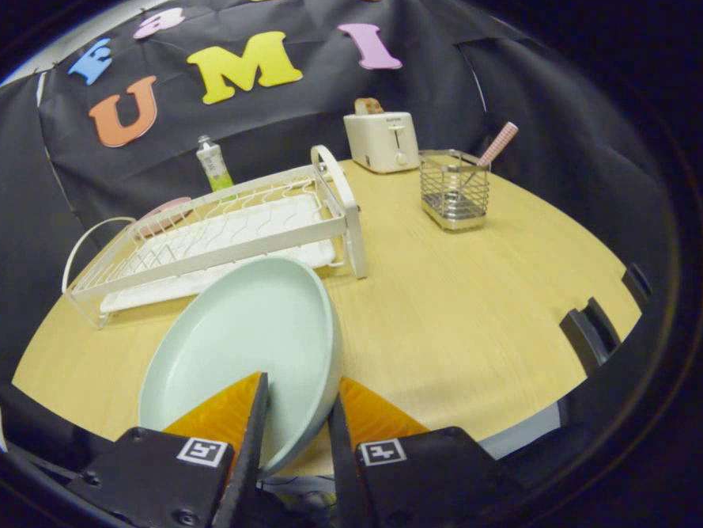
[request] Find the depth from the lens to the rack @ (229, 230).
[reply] ~39.2 centimeters
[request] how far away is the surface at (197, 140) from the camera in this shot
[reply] ~62.5 centimeters
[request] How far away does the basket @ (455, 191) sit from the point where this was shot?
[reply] ~30.3 centimeters
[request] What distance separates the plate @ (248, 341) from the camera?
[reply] ~17.4 centimeters
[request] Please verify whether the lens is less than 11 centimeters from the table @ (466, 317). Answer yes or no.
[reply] no
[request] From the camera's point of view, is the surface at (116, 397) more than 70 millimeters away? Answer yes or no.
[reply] yes
